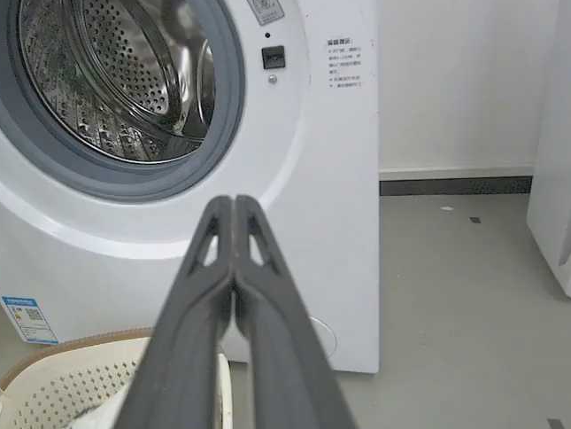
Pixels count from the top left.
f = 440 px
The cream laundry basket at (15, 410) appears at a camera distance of 527 millimeters.
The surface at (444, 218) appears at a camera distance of 988 millimeters.
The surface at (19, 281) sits 644 millimeters from the camera.
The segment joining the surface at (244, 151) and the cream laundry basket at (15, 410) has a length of 443 millimeters.
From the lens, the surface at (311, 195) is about 490 millimeters away.
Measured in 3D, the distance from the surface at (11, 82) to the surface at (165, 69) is 355 millimeters.
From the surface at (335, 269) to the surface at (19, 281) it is 491 millimeters.
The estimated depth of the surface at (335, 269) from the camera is 547 millimeters.
